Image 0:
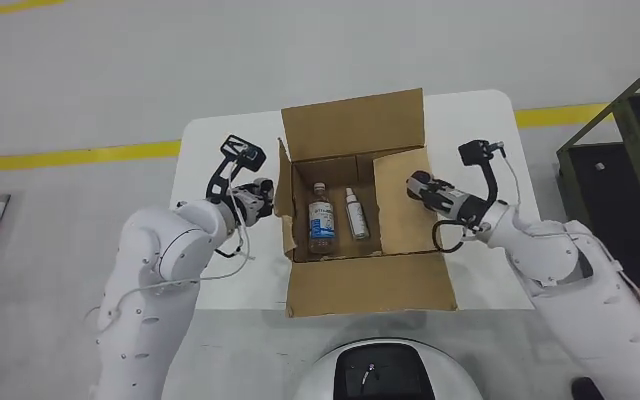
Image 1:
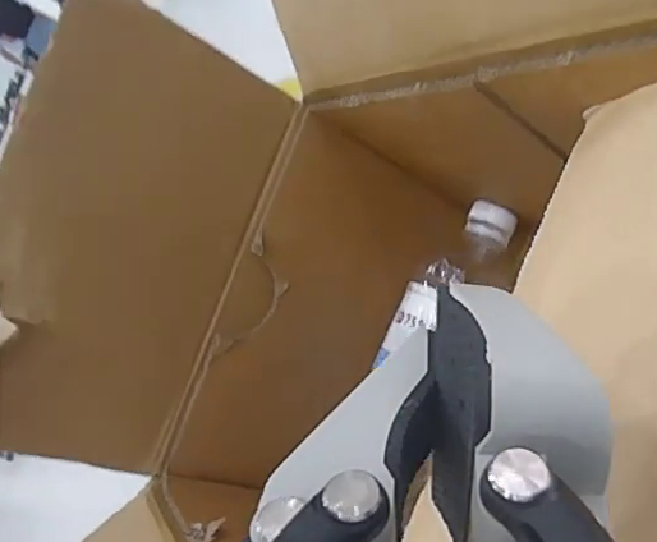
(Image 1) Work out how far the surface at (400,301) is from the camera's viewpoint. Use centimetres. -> 37.7
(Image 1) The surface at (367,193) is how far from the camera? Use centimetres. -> 36.7
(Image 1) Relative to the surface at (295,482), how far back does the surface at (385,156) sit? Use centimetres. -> 27.4
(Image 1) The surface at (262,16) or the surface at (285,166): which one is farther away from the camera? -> surface at (262,16)
